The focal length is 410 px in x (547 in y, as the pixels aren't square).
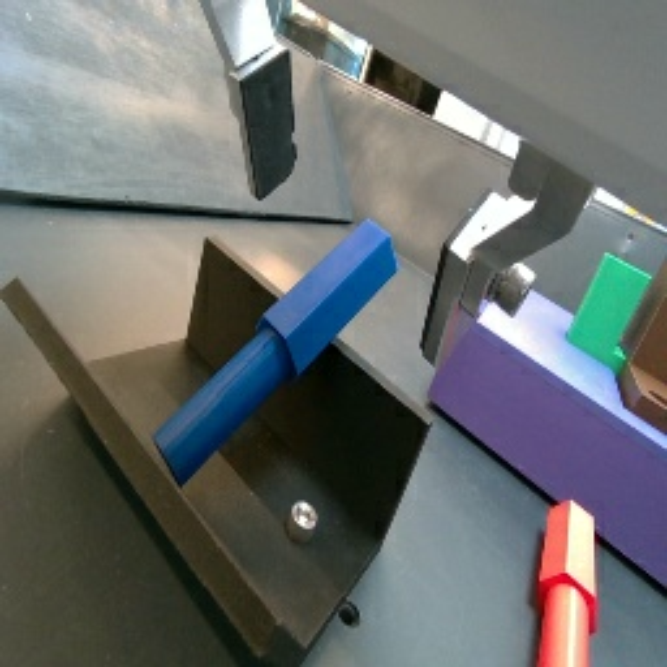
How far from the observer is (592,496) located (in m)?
0.224

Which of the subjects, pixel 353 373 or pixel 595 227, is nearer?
pixel 353 373

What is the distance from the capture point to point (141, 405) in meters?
0.158

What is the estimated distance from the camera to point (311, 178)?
535mm

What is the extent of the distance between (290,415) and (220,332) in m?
0.047

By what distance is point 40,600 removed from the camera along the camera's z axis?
10.4 cm

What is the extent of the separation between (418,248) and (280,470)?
1.461 feet

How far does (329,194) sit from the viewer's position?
56.6 cm

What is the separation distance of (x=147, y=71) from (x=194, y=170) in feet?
0.238

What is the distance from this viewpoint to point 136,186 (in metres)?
0.320

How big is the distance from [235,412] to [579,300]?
0.483m

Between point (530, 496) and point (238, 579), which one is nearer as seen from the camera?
point (238, 579)

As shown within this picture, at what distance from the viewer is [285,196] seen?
0.479 metres

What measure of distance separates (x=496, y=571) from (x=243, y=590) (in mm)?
138

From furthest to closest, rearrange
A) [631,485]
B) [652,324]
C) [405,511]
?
[652,324], [631,485], [405,511]

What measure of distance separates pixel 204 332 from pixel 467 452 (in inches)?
6.37

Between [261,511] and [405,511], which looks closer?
[261,511]

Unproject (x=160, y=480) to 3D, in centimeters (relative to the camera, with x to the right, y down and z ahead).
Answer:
(-3.9, 2.6, 9.5)

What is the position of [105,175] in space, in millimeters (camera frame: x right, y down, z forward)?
(-164, -88, 300)

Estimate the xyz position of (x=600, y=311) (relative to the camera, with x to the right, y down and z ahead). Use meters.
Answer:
(0.200, -0.012, 0.294)

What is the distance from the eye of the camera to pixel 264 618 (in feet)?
0.264

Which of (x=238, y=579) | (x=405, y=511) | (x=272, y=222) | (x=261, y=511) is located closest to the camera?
(x=238, y=579)

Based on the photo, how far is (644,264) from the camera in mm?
455
